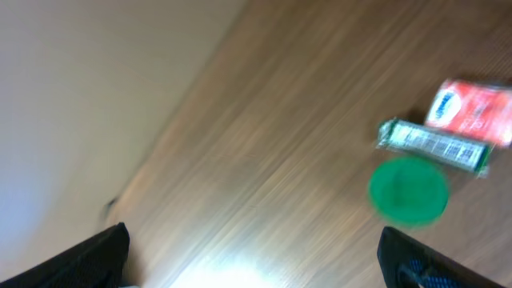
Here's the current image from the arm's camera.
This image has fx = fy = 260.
Prompt: Would a gripper entering from the left border of the photo reach the green lid sooner than one entering from the right border?
Options: yes | no
Response: no

Prompt: Which way should the wrist camera pan, left or right, to bring the green lid to the middle of the image?
Options: right | left
Response: right

